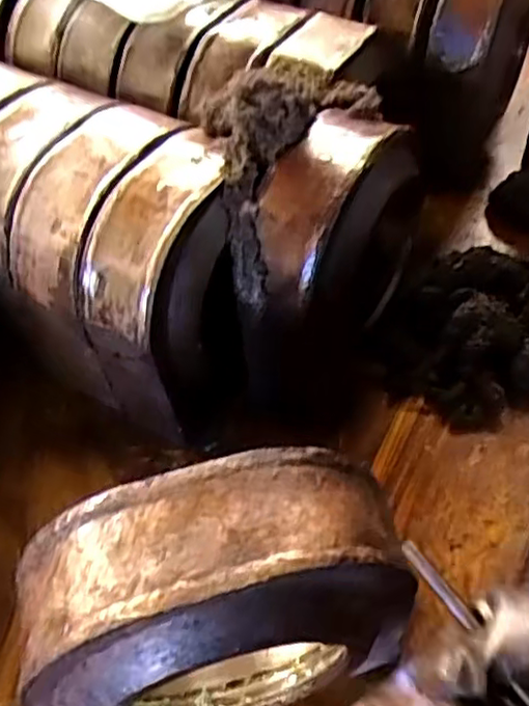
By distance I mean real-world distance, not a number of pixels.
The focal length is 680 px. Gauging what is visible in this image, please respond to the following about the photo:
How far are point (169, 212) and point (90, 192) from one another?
0.097 m

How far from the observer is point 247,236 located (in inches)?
26.69

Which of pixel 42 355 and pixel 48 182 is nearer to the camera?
pixel 48 182

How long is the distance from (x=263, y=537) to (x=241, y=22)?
2.438ft

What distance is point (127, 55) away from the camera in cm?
87.3

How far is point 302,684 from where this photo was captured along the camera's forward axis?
1.884ft

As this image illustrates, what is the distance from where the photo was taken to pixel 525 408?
2.697 ft

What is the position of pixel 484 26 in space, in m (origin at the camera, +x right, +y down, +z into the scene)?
(0.318, -0.470, 0.949)

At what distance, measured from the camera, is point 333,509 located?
47.0 centimetres

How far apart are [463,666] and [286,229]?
41.8 cm

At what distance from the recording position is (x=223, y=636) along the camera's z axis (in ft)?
1.432

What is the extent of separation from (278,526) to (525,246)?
741mm

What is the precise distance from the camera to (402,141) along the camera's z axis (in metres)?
0.725

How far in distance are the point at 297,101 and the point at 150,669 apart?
52.1 cm

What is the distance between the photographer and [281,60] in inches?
31.97

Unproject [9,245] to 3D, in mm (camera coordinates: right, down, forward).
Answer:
(-265, -113, 733)

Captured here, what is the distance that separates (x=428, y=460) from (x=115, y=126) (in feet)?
1.729

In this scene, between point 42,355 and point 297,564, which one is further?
point 42,355

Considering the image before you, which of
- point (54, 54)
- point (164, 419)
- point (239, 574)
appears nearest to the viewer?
point (239, 574)

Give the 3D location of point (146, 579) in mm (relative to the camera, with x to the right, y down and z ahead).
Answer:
(-73, 141, 436)

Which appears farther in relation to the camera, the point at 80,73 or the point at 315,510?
the point at 80,73

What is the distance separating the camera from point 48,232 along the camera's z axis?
707mm

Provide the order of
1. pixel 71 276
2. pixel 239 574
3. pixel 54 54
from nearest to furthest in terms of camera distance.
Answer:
pixel 239 574, pixel 71 276, pixel 54 54
